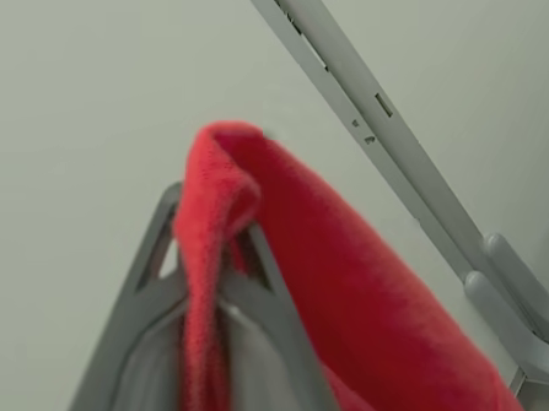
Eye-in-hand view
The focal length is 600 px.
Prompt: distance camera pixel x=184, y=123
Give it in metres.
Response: Close to 0.618 m.

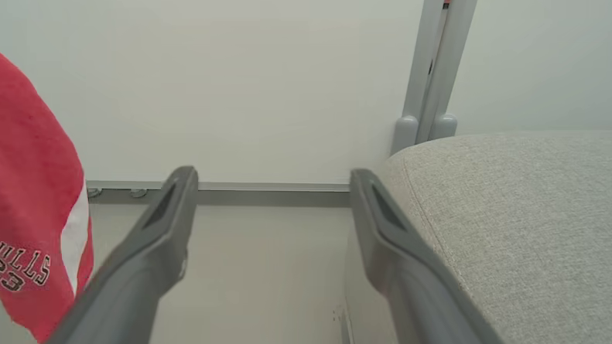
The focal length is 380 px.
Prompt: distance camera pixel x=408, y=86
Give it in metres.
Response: Close to 0.699 m.

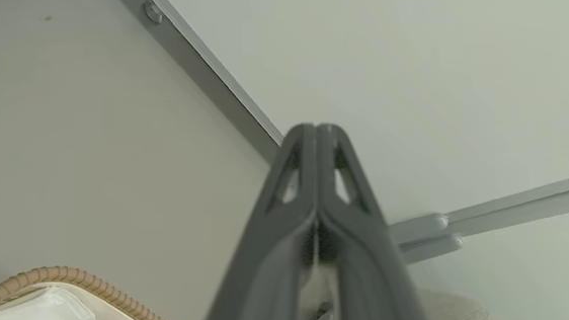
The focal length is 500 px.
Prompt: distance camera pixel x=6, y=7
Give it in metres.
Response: Close to 0.606 m.

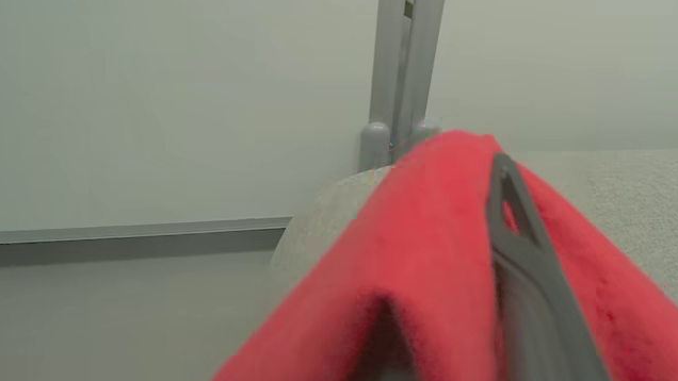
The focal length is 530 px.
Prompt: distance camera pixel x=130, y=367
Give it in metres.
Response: Close to 0.706 m.

